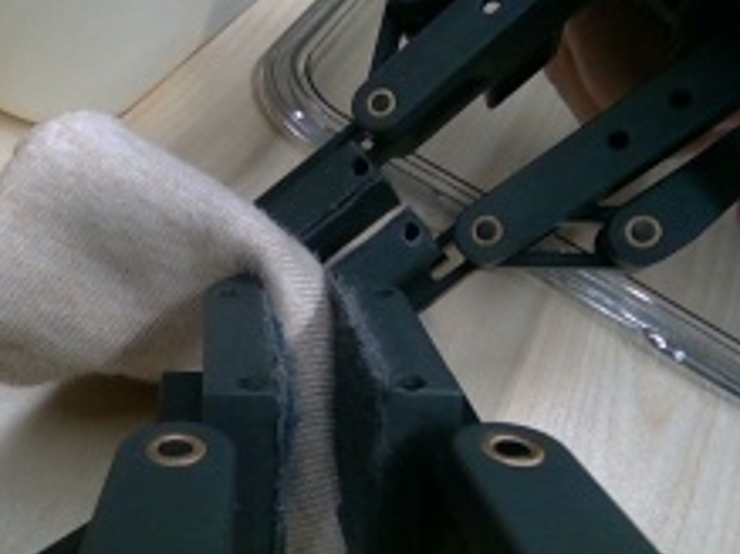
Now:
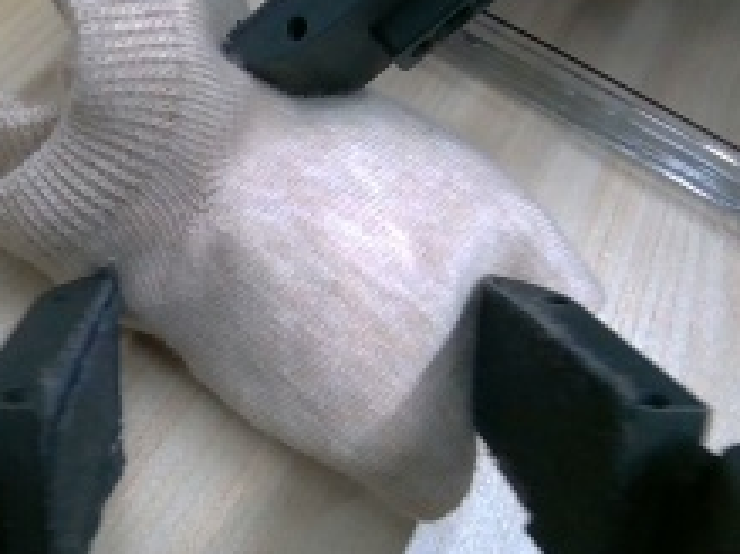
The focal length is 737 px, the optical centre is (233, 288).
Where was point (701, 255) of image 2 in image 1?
[616, 364]
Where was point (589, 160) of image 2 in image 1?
[528, 288]
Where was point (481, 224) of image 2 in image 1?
moved
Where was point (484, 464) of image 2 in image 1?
hidden
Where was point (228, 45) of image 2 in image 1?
moved
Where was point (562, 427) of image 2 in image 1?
on the gripper
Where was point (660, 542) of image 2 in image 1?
on the gripper
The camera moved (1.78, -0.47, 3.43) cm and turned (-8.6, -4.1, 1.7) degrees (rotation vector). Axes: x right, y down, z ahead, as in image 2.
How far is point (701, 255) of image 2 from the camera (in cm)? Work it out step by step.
Match in image 1: (616, 364)
Lens distortion: small
Without the rotation = (616, 364) rotated by (8.6, 4.1, -1.7) degrees = (685, 241)
Disparity in x = 685 - 701 = -16 px
Pixels from centre = 685 - 233 = 452 px
Depth = (focal length × move right - pixels from centre × move ahead) / disparity = (737 × 1.78 - 452 × 3.43) / (-16) = (1311.86 - 1550.36) / (-16) = -238.5 / (-16) = 14.9 cm
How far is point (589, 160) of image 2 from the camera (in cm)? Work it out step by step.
Match in image 1: (528, 288)
Lens distortion: small
Without the rotation = (528, 288) rotated by (8.6, 4.1, -1.7) degrees = (594, 165)
Disparity in x = 594 - 589 = 5 px, too small to triangulate
Depth ≈ 15.2 cm
